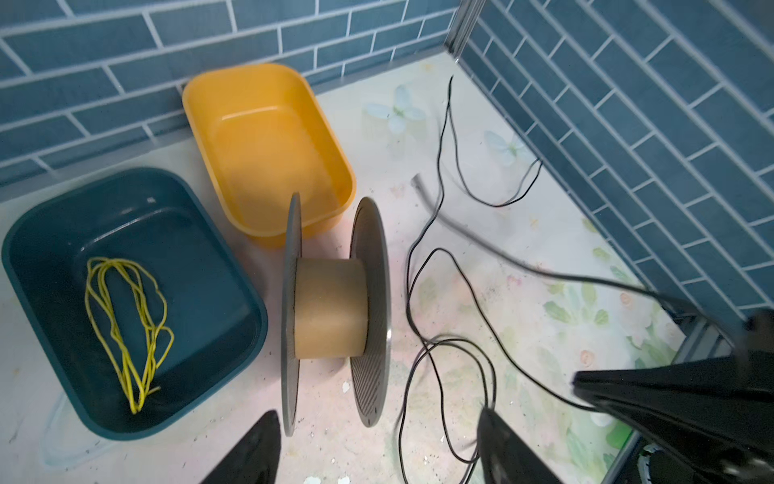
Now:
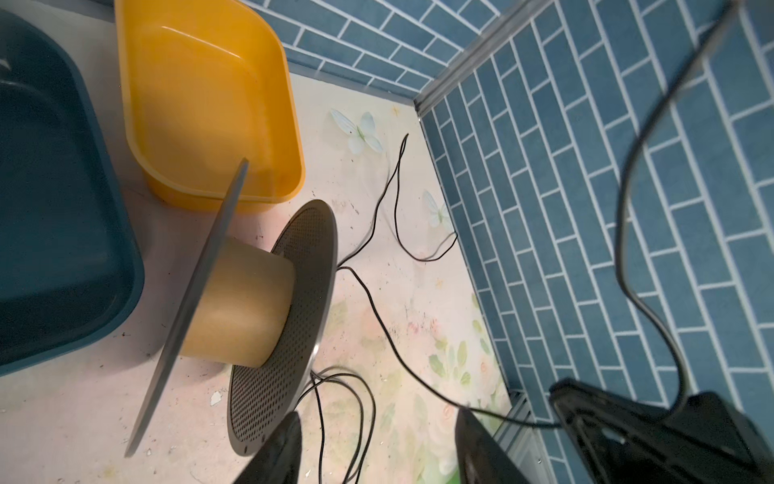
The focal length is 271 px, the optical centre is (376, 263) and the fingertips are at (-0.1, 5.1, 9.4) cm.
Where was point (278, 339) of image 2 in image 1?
[367, 328]
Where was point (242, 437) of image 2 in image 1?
[365, 413]
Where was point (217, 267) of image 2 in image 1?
[299, 284]
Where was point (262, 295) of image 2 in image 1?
[342, 295]
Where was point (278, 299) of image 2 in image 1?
[356, 295]
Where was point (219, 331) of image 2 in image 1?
[321, 334]
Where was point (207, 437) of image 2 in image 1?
[348, 418]
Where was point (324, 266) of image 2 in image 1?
[380, 253]
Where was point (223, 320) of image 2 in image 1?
[320, 325]
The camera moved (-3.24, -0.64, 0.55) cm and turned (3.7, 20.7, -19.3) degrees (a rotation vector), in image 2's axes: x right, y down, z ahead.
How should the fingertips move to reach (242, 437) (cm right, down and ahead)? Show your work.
Match in image 1: (365, 413)
Lens distortion: small, but non-square pixels can throw off triangulation
Depth ~ 19.8 cm
Right of the camera ~ -9.8 cm
Down from the camera ~ 11.8 cm
Offset = (right, down, depth) - fingertips = (-9.8, 11.8, 19.8) - (-0.1, 5.1, 9.4) = (-9.7, 6.7, 10.4) cm
Is that point where the fingertips would close? no
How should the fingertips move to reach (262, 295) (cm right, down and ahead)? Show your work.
Match in image 1: (342, 295)
Lens distortion: small
With the camera's turn undone = (342, 295) rotated by (-3.7, -20.7, 19.3) degrees = (220, 285)
Parallax in x = 220 - 262 = -42 px
Pixels from centre = 220 - 376 = -156 px
Depth = (focal length * move right - pixels from centre * move ahead) / parallax = (271 * (-3.24) - (-156) * 0.55) / (-42) = (-878.04 - (-85.8)) / (-42) = -792.24 / (-42) = 18.9 cm
Right of the camera ~ -8.0 cm
Down from the camera ~ 2.0 cm
Offset = (right, down, depth) - fingertips = (-8.0, 2.0, 18.9) - (-0.1, 5.1, 9.4) = (-7.9, -3.1, 9.5) cm
Is that point where the fingertips would close? no
